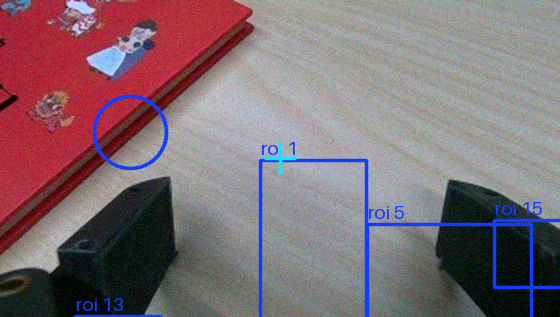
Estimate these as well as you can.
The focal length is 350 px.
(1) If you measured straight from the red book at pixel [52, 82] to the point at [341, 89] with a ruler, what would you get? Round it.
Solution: 10 cm.
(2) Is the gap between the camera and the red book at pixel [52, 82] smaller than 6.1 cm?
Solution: No.
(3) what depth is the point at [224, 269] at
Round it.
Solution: 10 cm.
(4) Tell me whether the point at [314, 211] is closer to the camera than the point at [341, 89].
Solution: Yes.
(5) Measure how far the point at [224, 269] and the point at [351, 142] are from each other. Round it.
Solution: 6 cm.
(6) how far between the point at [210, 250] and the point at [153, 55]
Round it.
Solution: 7 cm.
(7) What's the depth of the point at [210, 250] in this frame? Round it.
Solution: 10 cm.
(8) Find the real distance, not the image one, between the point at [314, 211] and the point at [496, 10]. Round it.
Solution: 13 cm.
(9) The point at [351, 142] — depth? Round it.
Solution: 12 cm.
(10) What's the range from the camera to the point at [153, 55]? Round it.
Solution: 13 cm.
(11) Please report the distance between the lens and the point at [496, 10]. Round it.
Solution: 16 cm.
